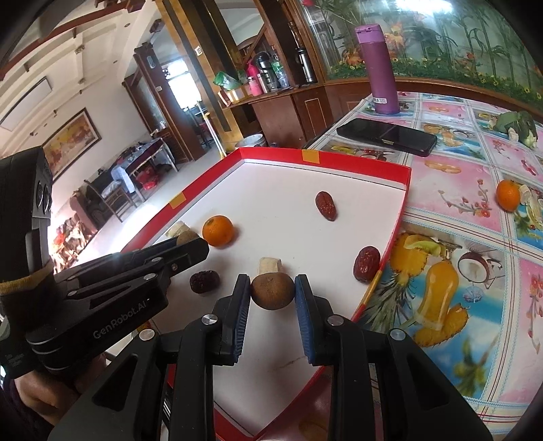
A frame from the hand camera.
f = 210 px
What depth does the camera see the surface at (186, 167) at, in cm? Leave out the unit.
335.3
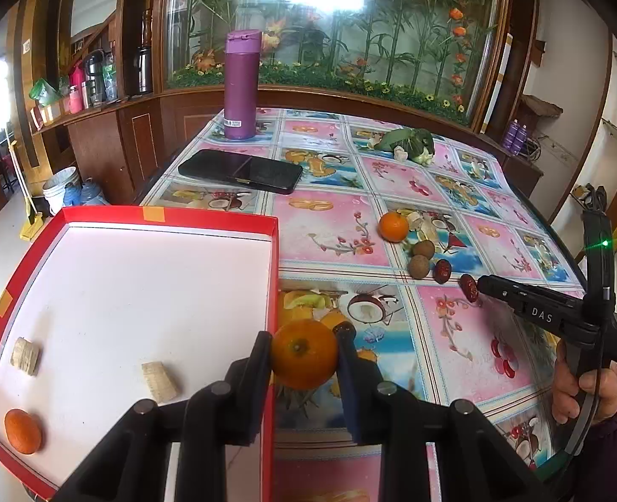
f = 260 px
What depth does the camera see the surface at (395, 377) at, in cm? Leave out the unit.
17.1
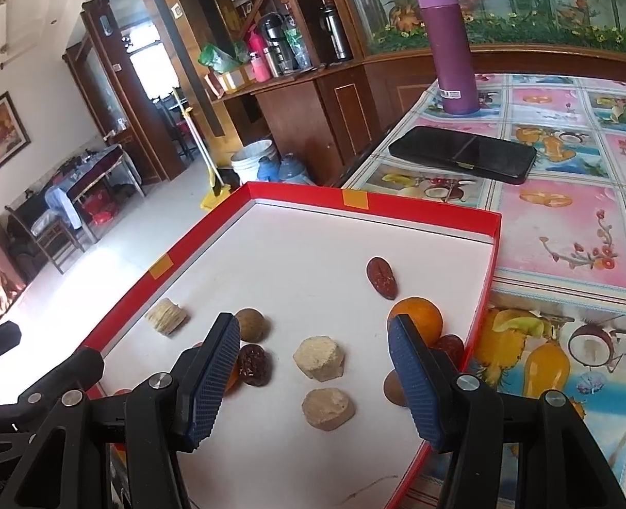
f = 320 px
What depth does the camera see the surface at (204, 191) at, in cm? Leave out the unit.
264.2
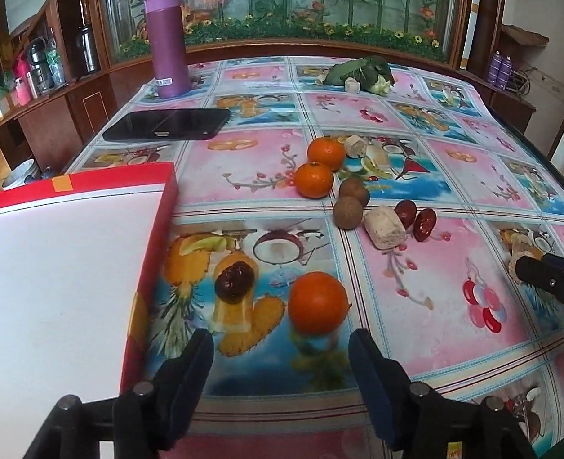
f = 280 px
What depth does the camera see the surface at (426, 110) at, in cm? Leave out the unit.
42.0
